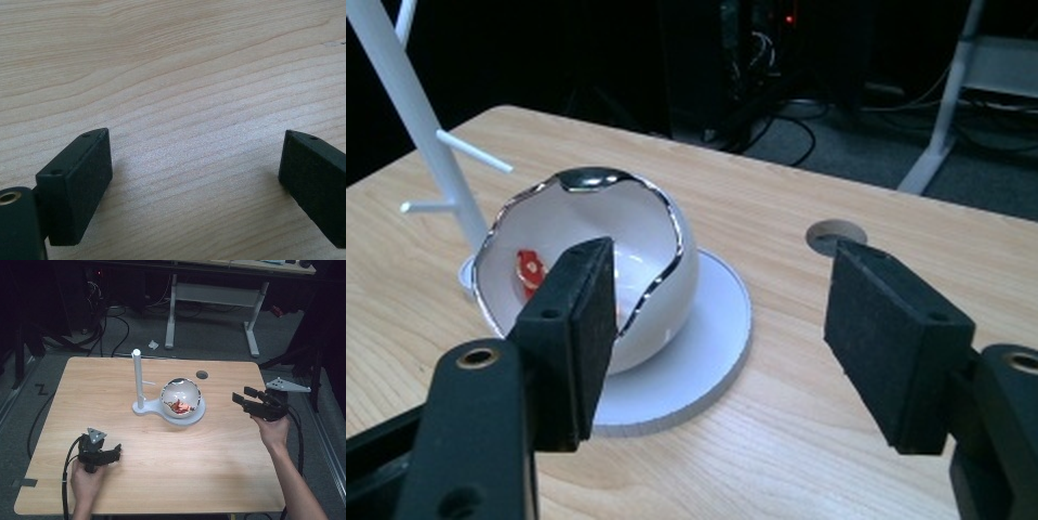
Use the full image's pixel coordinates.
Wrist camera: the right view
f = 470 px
Which one is deeper in the image, the spot at (x=1004, y=180) or the spot at (x=1021, y=389)? Answer: the spot at (x=1004, y=180)
Of the spot at (x=554, y=475) and the spot at (x=366, y=139), is the latter farther from the camera? True or false? Answer: true
Which lies at a shorter distance from the camera: the spot at (x=857, y=406) or the spot at (x=578, y=354)? Answer: the spot at (x=578, y=354)
